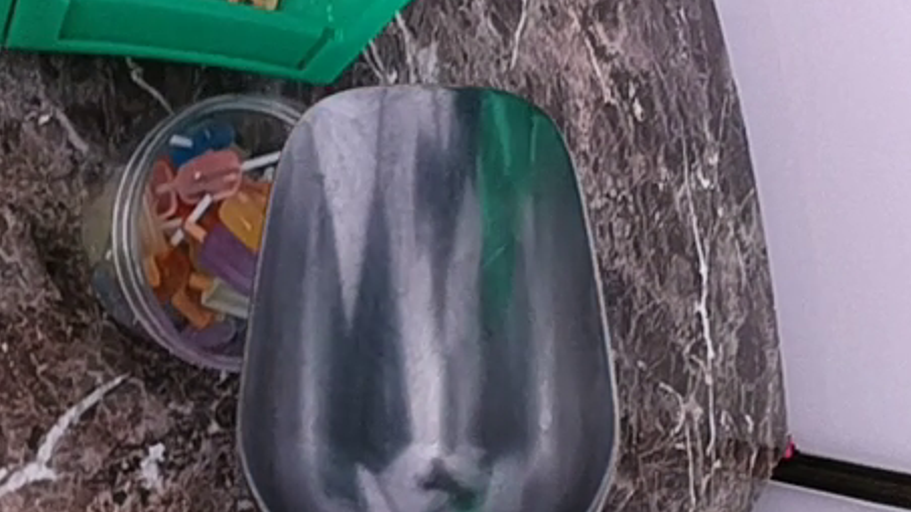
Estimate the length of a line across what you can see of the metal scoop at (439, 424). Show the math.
Actual size: about 5.7 cm
Edges: (240, 424), (615, 424)
Apparent size = 615 - 240 = 375 px
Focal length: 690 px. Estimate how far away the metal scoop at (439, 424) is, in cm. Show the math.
Depth = focal length * actual size / apparent size = 690 * 5.7 / 375 = 10.5 cm
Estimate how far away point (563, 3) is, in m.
0.378
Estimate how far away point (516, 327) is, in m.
0.107
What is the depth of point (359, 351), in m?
0.104
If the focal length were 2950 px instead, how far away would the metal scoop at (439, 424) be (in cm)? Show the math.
Depth = focal length * actual size / apparent size = 2950 * 5.7 / 375 = 44.8 cm
